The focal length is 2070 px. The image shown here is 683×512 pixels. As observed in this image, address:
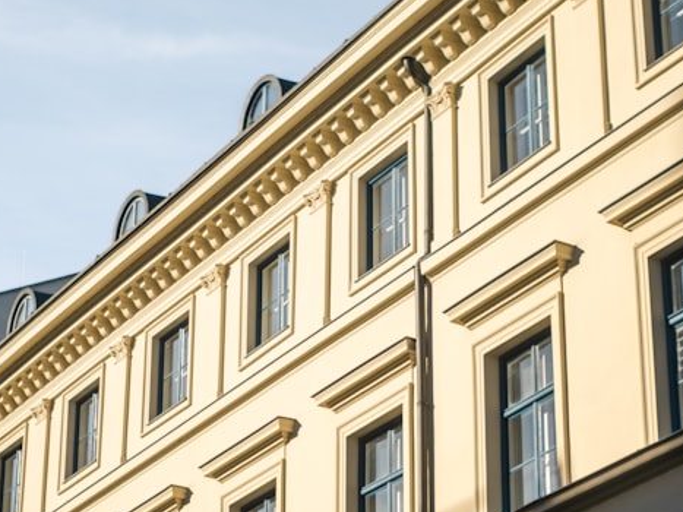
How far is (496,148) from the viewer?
25.8 metres

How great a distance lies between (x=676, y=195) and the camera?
72.5 feet

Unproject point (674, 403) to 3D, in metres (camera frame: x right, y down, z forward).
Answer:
(3.47, 1.53, 21.65)

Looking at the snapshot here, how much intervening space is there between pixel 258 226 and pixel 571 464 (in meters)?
9.31

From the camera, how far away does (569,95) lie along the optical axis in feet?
80.3

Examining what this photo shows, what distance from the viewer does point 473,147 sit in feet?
85.6

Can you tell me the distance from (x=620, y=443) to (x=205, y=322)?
35.4 ft

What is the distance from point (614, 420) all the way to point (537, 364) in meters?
1.98

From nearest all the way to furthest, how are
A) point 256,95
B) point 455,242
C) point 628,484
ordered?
point 628,484, point 455,242, point 256,95

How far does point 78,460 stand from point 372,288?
9.17m

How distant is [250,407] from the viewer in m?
29.2

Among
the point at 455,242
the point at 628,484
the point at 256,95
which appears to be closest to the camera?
the point at 628,484

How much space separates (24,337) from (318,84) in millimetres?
9507

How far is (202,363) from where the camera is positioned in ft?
102

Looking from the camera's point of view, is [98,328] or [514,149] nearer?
[514,149]

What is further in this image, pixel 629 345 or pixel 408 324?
pixel 408 324

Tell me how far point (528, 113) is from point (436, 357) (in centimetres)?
320

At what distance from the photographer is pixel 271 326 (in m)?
29.8

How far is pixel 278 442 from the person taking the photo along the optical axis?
28081 mm

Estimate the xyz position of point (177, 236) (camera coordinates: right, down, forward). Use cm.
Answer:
(-255, -31, 3220)

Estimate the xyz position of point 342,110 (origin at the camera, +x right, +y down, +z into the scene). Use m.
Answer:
(0.02, -2.00, 28.50)

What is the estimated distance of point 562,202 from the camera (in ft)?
78.7

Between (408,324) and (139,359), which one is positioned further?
(139,359)
